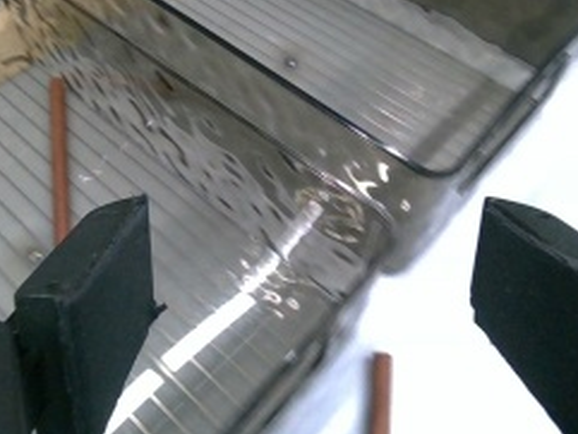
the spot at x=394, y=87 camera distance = 11.8 in
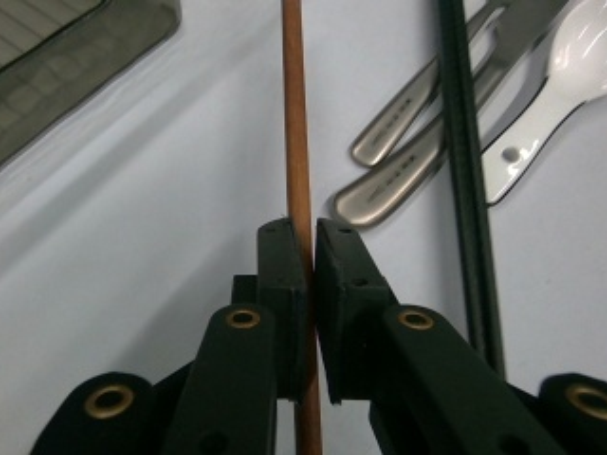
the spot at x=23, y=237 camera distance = 5.1 in
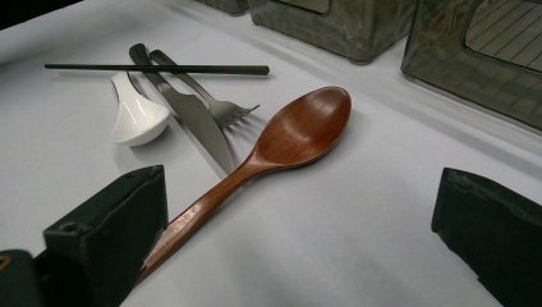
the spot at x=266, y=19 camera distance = 10.8 in
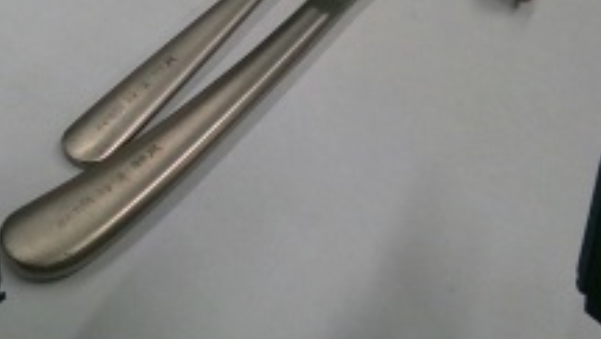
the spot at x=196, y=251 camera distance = 5.2 in
